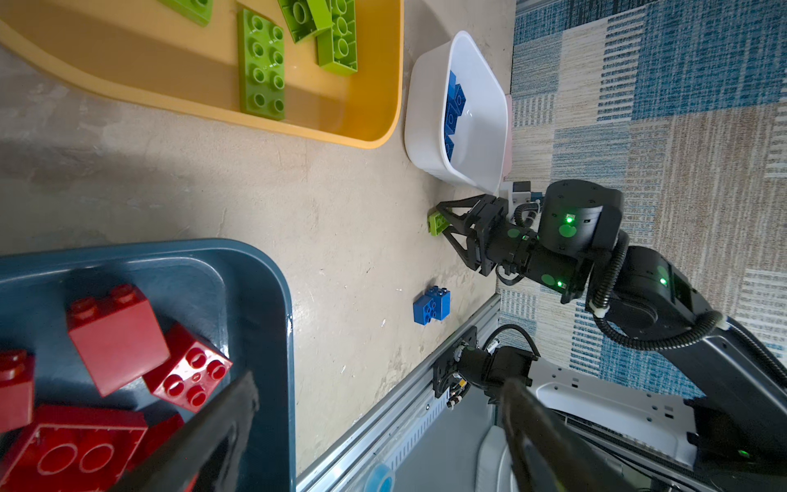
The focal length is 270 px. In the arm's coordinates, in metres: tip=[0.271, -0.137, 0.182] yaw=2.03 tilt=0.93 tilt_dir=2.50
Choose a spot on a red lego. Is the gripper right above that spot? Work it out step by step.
Red lego: pixel (116, 335)
Spot straight below the gripper: (209, 299)
Gap right in the image ≈ -0.053 m
Gap up in the image ≈ 0.001 m
Image right, in the arm's axes = (cos(yaw), sin(yaw)) = (cos(2.03), sin(2.03)) = (-0.443, 0.896)
Image up, in the arm's axes = (-sin(yaw), cos(yaw)) = (-0.896, -0.443)
Move = gap right * image right + gap up * image up = -0.053 * (-0.443, 0.896) + 0.001 * (-0.896, -0.443) = (0.023, -0.048) m
New position = tip + move = (0.271, -0.137) + (0.023, -0.048) = (0.294, -0.185) m
Length of the move = sqrt(0.023^2 + (-0.048)^2) = 0.053 m
Lined up (within 0.02 m)? 0.053 >= 0.02, so no
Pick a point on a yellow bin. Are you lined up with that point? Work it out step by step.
Yellow bin: pixel (124, 48)
Spot straight below the gripper: (209, 299)
Gap right in the image ≈ -0.038 m
Gap up in the image ≈ 0.145 m
Image right, in the arm's axes = (cos(yaw), sin(yaw)) = (cos(2.03), sin(2.03)) = (-0.443, 0.896)
Image up, in the arm's axes = (-sin(yaw), cos(yaw)) = (-0.896, -0.443)
Move = gap right * image right + gap up * image up = -0.038 * (-0.443, 0.896) + 0.145 * (-0.896, -0.443) = (-0.113, -0.098) m
New position = tip + move = (0.271, -0.137) + (-0.113, -0.098) = (0.158, -0.235) m
Length of the move = sqrt((-0.113)^2 + (-0.098)^2) = 0.150 m
Lined up (within 0.02 m)? 0.150 >= 0.02, so no
